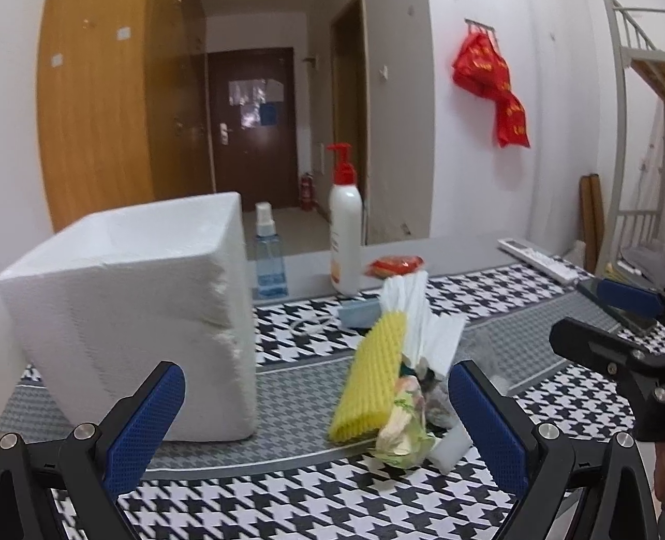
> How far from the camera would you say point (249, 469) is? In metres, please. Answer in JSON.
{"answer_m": 0.198}
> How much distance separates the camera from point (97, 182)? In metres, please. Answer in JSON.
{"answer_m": 1.088}
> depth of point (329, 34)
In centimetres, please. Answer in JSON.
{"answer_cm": 237.8}
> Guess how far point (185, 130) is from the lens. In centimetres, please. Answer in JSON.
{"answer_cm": 194.2}
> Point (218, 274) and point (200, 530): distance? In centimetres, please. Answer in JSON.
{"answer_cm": 17.4}
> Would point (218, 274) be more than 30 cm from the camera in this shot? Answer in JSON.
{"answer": false}
